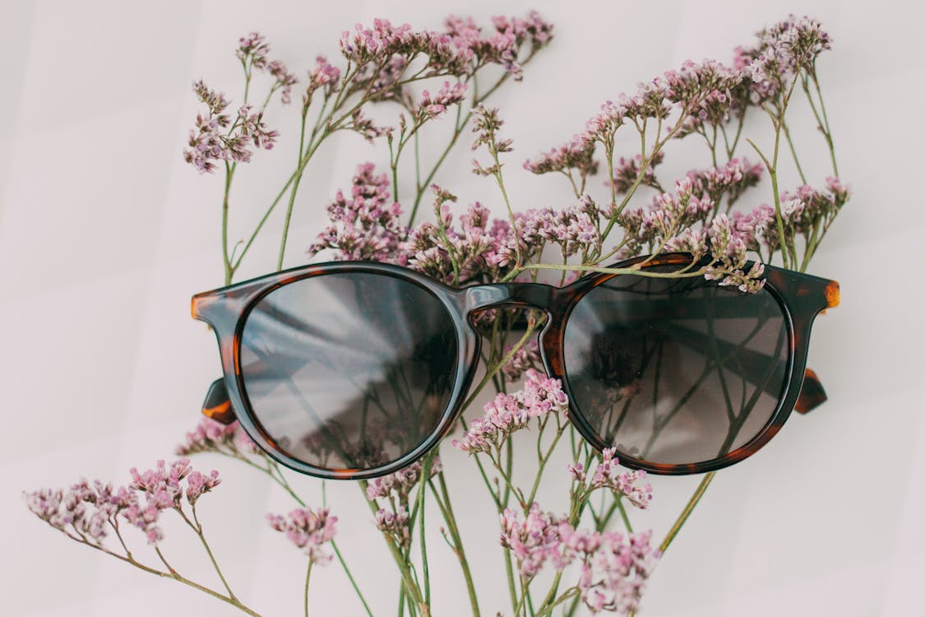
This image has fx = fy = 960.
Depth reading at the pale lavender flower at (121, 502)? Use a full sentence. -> The scene depth at the pale lavender flower at (121, 502) is 199 mm.
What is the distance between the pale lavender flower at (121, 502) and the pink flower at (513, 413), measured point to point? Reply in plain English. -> Straight-line distance, the pale lavender flower at (121, 502) to the pink flower at (513, 413): 83 mm.
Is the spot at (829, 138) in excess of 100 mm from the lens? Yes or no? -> yes
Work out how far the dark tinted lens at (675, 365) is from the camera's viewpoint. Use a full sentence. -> The depth of the dark tinted lens at (675, 365) is 218 mm.
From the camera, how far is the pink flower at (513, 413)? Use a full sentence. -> In camera coordinates, the pink flower at (513, 413) has a depth of 199 mm.
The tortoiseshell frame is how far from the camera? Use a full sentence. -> The photo places the tortoiseshell frame at a depth of 210 mm.
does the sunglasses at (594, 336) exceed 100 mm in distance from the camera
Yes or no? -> yes
